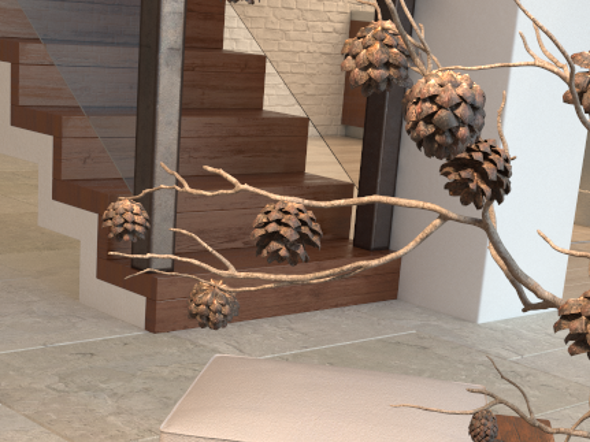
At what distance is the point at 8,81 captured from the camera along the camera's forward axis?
3.82 meters

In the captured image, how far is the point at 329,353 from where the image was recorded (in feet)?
10.8

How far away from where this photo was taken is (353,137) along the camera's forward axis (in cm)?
405

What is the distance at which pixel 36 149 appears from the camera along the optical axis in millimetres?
3732

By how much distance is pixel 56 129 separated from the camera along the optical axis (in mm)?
3638

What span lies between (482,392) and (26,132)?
3.25 metres

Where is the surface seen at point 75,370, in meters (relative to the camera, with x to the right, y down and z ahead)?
(-0.54, 0.37, 2.95)

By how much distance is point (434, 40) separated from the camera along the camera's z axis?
12.6 feet

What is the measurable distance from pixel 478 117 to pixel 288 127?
144 inches

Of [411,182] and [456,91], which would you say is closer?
[456,91]

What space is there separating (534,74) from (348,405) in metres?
2.40

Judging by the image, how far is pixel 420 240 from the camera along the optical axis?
716 mm

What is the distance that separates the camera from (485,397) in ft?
5.46

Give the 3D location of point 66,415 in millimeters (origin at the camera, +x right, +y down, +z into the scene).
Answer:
(-506, 429, 2618)

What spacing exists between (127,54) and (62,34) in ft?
1.12

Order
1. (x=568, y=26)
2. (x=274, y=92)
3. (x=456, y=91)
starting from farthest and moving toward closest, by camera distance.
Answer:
(x=274, y=92) > (x=568, y=26) > (x=456, y=91)

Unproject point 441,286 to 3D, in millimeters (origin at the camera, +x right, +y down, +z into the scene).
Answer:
(474, 214, 3865)

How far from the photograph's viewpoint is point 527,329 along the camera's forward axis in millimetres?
3747

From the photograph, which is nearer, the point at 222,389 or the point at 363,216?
the point at 222,389

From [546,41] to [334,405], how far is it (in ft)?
8.06

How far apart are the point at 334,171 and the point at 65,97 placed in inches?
136

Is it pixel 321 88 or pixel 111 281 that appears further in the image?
pixel 321 88

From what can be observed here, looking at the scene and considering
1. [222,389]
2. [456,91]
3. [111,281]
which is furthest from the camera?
[111,281]
